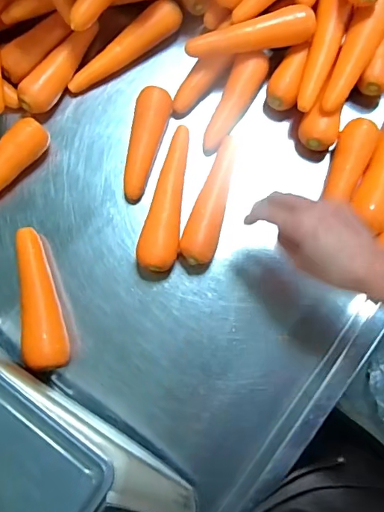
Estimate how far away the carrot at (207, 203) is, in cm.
54.6
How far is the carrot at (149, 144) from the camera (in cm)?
57.4
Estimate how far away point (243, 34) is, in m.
0.543
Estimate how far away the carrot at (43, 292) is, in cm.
51.5
